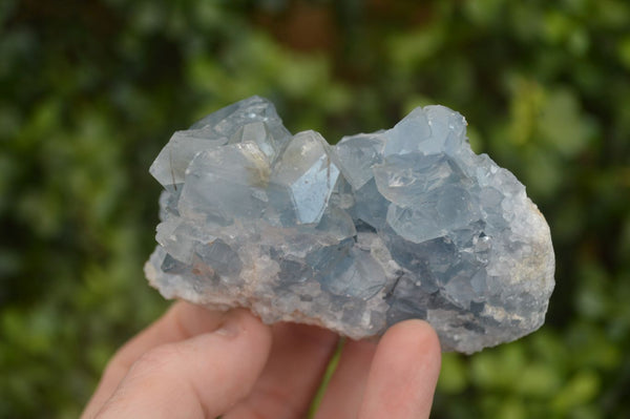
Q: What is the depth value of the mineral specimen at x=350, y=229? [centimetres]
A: about 24.3 cm
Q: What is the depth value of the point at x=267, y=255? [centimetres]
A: about 24.6 cm
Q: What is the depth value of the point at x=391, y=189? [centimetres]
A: about 24.0 cm
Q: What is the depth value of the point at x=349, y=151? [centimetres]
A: about 24.9 cm
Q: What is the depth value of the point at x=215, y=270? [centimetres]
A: about 24.9 cm
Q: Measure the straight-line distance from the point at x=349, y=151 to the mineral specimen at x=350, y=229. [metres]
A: about 0.020 m
